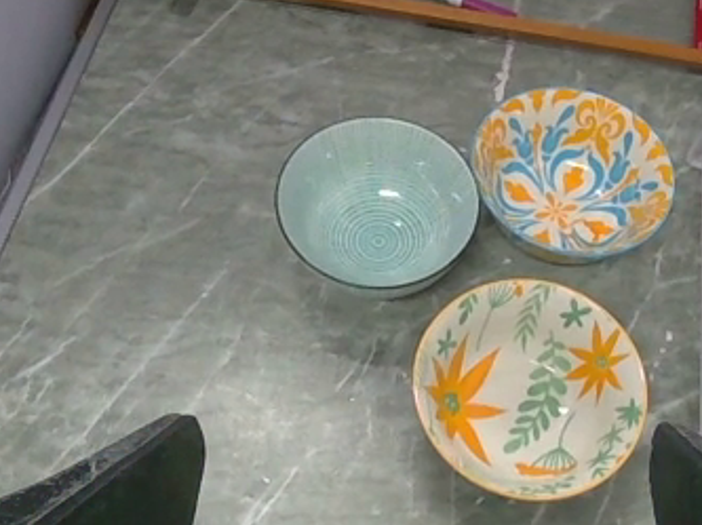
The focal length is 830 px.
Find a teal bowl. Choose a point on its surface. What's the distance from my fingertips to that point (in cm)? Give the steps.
Where the fingertips would meet: pixel (436, 436), depth: about 14.9 cm
Teal bowl: pixel (378, 199), depth: about 48.5 cm
Ahead = object depth - fingertip depth = 48.5 - 14.9 = 33.6 cm
Right of the fingertips: about -3.1 cm
Down from the fingertips: about -9.7 cm
Distance = sqrt(ahead^2 + right^2 + down^2) = sqrt(33.6^2 + (-3.1)^2 + (-9.7)^2) = 35.1 cm
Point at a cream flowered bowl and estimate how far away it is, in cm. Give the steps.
Pixel: (528, 374)
Opposite edges: (414, 390), (646, 390)
Apparent size = 646 - 414 = 232 px
True size: about 12.0 cm
Depth = focal length * true size / apparent size = 830 * 12.0 / 232 = 42.9 cm
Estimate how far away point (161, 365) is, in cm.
46.4
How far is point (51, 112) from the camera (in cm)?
53.2
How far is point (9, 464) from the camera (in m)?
0.432
